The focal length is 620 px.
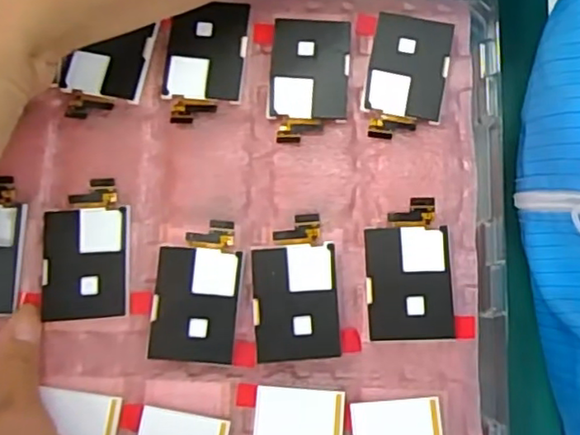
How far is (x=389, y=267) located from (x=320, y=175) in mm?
49

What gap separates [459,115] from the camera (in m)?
0.270

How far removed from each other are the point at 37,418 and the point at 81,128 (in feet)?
0.397

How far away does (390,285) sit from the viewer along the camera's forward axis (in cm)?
25.4

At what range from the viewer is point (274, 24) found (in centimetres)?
27.7

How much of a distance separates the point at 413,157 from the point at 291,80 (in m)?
0.064

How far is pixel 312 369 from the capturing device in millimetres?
258

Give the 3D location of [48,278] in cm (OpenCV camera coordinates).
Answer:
(-9.9, 2.5, 26.1)

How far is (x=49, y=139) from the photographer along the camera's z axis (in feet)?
0.908

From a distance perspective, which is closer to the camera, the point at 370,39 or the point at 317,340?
the point at 317,340

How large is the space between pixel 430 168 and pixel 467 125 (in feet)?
0.088

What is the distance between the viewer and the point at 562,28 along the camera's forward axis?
229 mm

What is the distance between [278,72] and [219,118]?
1.30 inches

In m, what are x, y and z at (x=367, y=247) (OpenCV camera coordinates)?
(0.032, 0.012, 0.257)

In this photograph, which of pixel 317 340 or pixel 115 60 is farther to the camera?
pixel 115 60

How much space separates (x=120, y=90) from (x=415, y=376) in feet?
0.576

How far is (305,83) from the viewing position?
0.272 m

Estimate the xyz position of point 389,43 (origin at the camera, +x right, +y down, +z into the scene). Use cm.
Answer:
(4.4, -7.8, 27.2)

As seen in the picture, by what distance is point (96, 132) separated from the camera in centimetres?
27.4

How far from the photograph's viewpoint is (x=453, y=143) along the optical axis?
0.867ft
